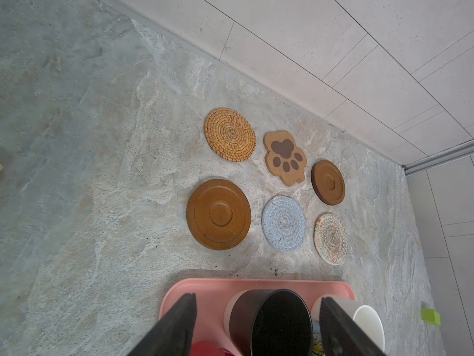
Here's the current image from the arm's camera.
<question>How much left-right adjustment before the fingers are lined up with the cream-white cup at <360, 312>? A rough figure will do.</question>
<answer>right: 169 mm</answer>
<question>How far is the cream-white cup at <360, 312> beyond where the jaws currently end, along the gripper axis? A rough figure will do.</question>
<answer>144 mm</answer>
